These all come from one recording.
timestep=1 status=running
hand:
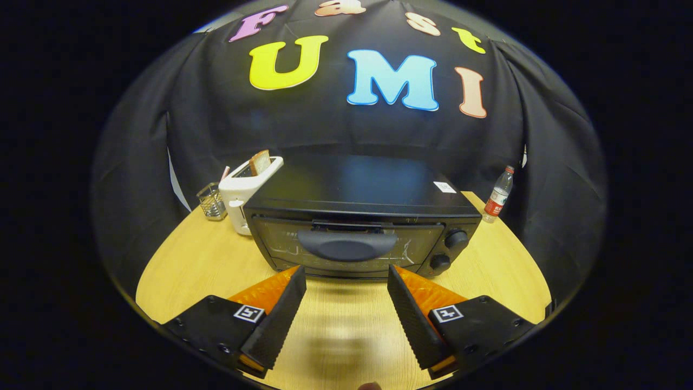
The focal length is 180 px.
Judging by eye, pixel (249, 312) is 6.1 cm from the camera.
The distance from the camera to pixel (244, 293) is 8.6 cm.
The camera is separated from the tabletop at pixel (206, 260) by 27.3 cm.
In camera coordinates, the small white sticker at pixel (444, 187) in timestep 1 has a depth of 25.4 cm.
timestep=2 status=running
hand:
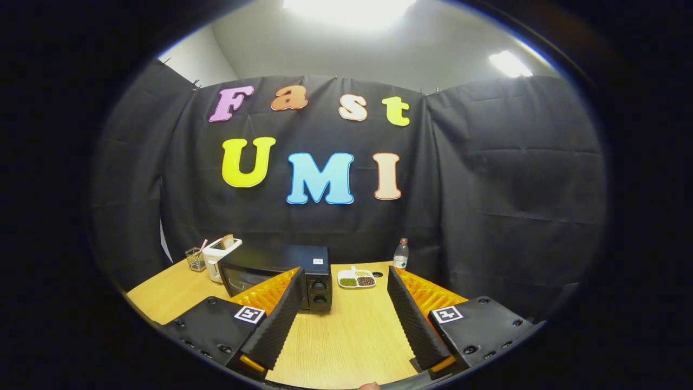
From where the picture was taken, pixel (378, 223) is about 104.3 cm away.
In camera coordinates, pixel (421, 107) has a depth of 108.2 cm.
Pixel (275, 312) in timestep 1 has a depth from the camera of 7.2 cm.
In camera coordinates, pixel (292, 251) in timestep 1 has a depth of 22.5 cm.
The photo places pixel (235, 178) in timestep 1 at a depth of 30.5 cm.
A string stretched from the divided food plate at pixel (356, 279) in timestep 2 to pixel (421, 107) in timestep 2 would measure 134.1 cm.
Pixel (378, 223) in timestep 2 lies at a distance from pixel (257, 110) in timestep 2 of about 110.2 cm.
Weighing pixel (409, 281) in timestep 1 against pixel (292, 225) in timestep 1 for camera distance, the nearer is pixel (409, 281) in timestep 1.
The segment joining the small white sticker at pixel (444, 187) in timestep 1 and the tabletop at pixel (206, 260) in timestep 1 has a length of 50.2 cm.
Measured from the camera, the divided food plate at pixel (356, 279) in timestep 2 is 63.5 cm away.
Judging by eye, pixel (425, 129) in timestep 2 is 106.7 cm from the camera.
